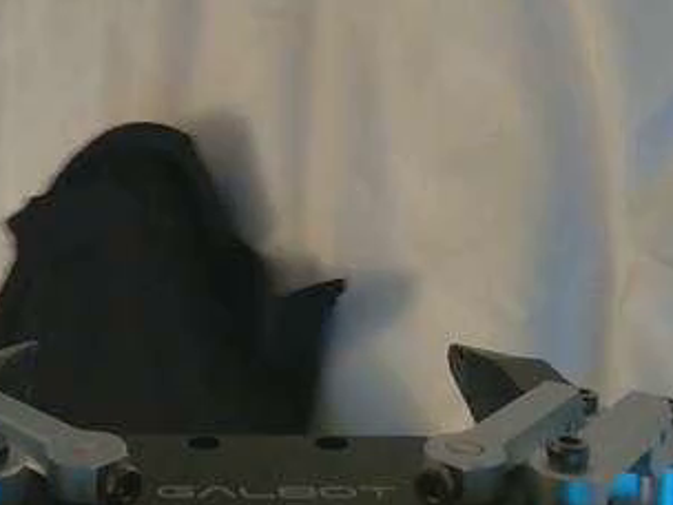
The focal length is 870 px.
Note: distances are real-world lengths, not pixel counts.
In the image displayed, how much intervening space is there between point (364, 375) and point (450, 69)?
4.34 inches

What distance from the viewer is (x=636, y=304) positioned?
0.24m

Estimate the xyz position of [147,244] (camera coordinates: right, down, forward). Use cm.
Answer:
(-9.0, -0.4, 40.3)

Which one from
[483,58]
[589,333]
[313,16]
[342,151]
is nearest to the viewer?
[589,333]

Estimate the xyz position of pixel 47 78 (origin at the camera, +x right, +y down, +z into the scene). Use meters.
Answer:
(-0.206, -0.123, 0.589)

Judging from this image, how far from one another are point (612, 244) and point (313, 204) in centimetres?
12.7

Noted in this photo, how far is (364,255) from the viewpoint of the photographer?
31.8 cm

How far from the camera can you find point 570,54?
0.27m

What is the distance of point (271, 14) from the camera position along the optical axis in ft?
1.37

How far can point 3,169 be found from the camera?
1.959 ft

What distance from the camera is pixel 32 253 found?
0.49 metres

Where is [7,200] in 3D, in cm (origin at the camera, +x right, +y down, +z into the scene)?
(-22.7, -3.5, 57.4)

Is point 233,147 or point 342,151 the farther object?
point 233,147

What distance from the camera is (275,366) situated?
0.32 metres

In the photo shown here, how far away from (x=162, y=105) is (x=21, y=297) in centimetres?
14.5

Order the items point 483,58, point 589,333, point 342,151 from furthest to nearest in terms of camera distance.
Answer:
1. point 342,151
2. point 483,58
3. point 589,333

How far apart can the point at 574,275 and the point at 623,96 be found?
0.176 ft

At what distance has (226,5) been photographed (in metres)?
0.45

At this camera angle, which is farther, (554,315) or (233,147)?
(233,147)

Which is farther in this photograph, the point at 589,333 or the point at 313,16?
the point at 313,16

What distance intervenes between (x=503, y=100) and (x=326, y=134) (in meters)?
0.09

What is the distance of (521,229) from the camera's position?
0.900 feet

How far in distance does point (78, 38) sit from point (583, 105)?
0.40 metres
